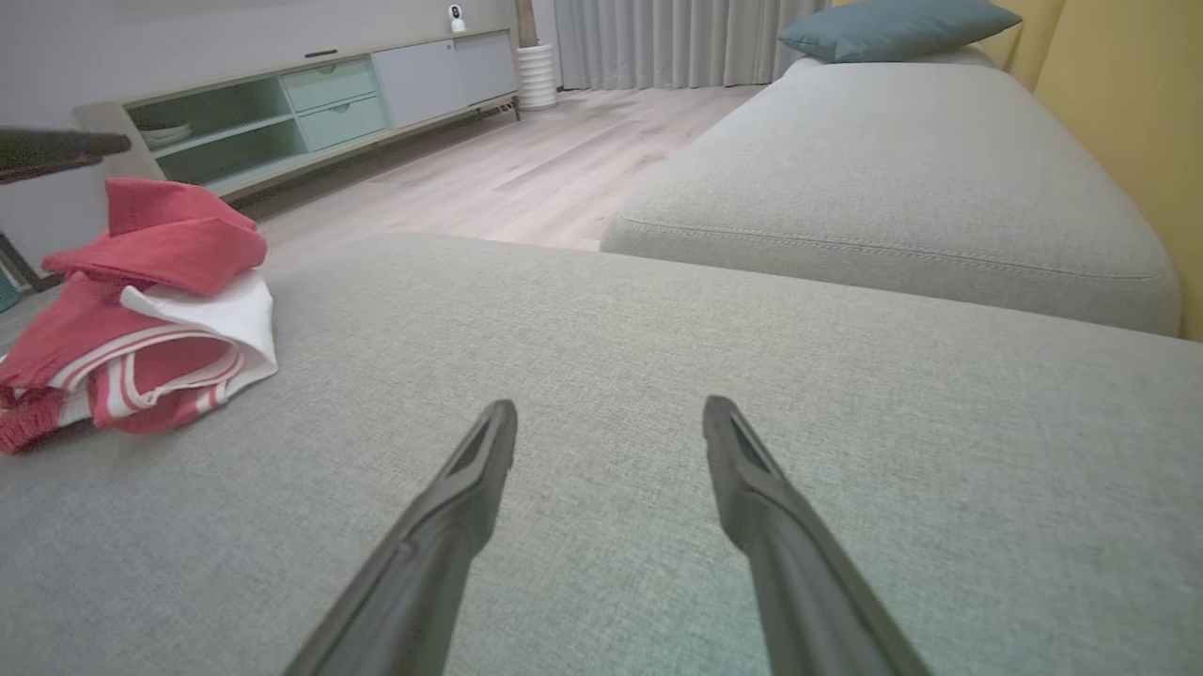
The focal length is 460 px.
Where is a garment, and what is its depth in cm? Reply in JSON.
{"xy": [161, 245], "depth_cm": 26.2}
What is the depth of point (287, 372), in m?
0.28
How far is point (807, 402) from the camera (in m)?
0.20
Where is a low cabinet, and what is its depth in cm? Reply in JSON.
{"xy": [310, 104], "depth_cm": 183.6}
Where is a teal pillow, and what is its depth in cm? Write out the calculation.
Pixel: (898, 27)
Edge pixels: (781, 33), (1009, 28)
Size in the image = √((1009 − 781)² + (33 − 28)²) = 228 px
Physical size ≈ 61.2 cm
Distance from the camera = focal length × physical size / size in the image = 460 × 61.2 / 228 = 123.5 cm
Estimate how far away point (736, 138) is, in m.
0.66
